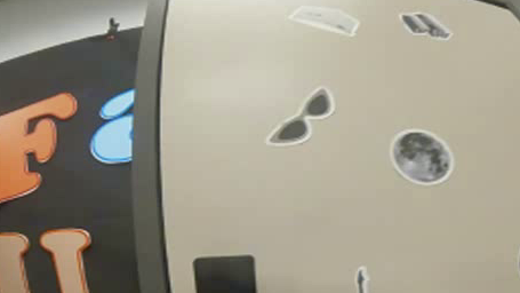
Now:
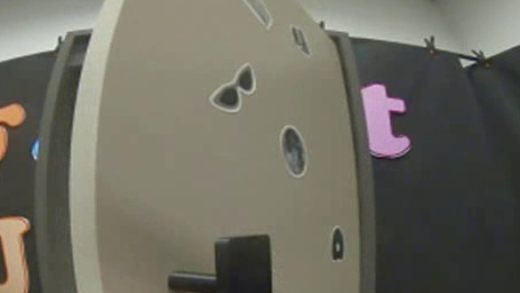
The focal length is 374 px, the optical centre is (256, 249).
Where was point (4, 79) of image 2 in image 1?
[48, 68]
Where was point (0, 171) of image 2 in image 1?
[49, 172]
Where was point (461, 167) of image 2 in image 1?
out of view
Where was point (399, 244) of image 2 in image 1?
out of view
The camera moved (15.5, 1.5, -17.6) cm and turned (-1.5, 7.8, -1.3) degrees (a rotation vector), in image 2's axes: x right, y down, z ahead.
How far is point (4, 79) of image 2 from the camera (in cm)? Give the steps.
In image 1: (48, 68)
Lens distortion: too large to triangulate
Estimated depth ≈ 94.7 cm
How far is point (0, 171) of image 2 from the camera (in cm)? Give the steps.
In image 1: (49, 172)
Lens distortion: too large to triangulate
Estimated depth ≈ 92.0 cm
